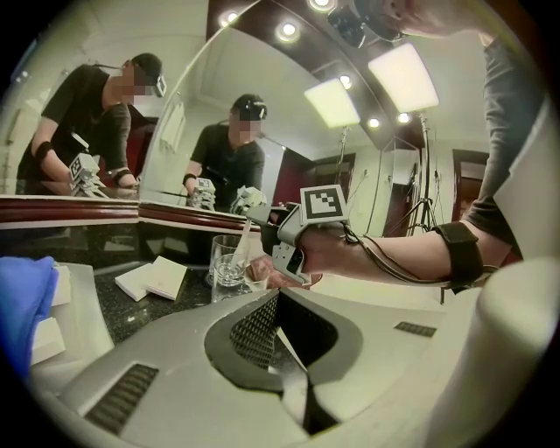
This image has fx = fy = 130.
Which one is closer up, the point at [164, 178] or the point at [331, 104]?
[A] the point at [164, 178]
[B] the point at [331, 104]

[B]

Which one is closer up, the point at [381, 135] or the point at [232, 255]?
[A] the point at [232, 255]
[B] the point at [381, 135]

[A]

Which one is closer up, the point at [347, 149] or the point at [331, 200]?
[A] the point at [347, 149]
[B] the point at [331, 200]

[B]

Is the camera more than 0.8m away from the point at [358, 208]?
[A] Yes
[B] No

[A]

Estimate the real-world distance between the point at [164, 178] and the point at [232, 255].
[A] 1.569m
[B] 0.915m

[A]

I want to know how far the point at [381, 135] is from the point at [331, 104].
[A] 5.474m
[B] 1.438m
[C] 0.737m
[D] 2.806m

[C]

